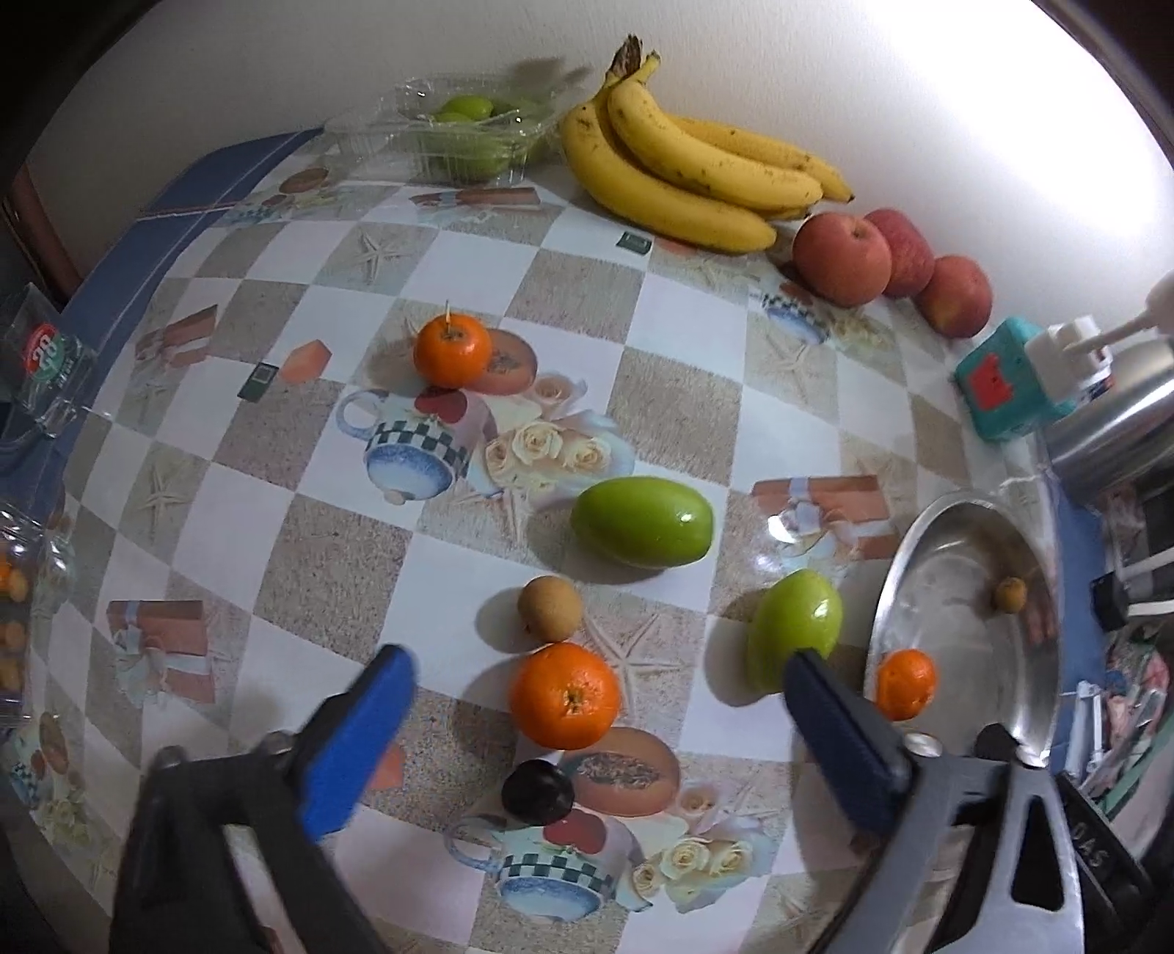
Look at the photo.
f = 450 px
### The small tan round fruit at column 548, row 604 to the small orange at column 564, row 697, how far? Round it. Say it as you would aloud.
Four centimetres

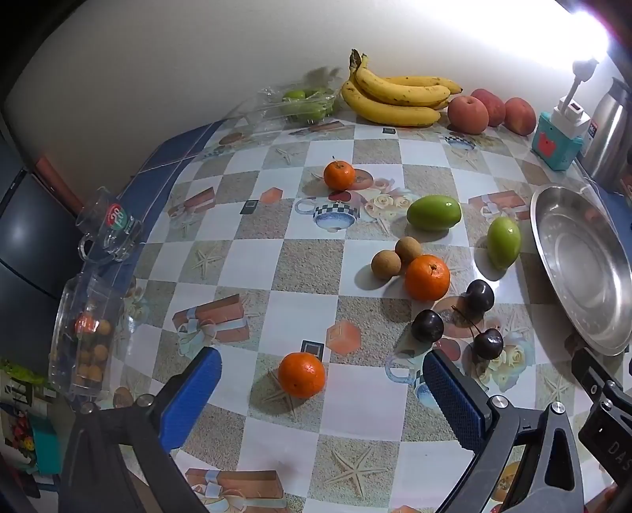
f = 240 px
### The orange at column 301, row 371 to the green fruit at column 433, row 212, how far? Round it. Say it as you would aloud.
Nineteen centimetres

